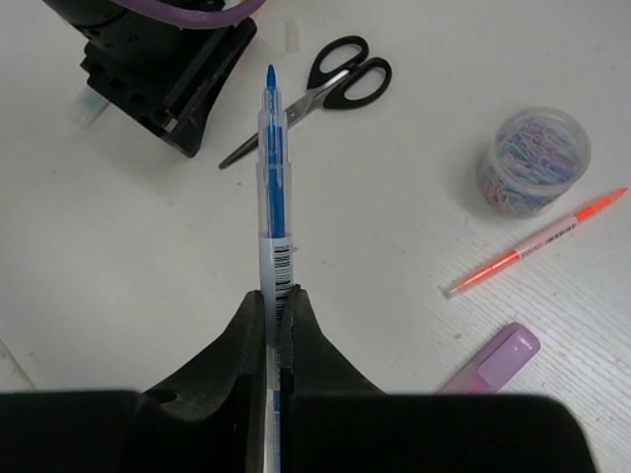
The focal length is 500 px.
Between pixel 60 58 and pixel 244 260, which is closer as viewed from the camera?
pixel 244 260

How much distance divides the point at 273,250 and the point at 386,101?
28.7cm

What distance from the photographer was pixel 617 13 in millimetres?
397

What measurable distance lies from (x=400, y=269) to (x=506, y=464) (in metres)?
0.325

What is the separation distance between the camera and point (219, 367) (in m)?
0.088

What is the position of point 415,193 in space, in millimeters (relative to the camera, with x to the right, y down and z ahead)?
(73, -32, 369)

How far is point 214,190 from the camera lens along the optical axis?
387 mm

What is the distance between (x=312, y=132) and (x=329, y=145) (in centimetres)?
1.9

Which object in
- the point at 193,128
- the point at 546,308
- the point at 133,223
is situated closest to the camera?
the point at 546,308

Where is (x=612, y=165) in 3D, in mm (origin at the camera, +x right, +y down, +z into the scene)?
(213, -51, 360)

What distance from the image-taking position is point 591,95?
1.239ft

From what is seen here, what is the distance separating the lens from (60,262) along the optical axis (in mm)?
383

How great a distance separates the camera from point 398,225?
0.363 metres

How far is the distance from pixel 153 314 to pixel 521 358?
0.836 ft

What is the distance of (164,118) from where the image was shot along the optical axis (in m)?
0.315

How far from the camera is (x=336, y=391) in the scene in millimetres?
75

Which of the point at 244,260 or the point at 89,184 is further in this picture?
the point at 89,184

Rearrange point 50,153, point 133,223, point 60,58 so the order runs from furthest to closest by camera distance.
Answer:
point 60,58 → point 50,153 → point 133,223

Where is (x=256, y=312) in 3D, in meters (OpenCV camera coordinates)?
(-0.015, 0.019, 0.121)

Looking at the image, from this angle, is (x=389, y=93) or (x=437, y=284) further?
(x=389, y=93)

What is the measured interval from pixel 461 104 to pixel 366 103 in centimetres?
7.3

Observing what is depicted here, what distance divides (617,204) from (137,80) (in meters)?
0.335

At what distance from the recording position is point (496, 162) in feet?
1.052
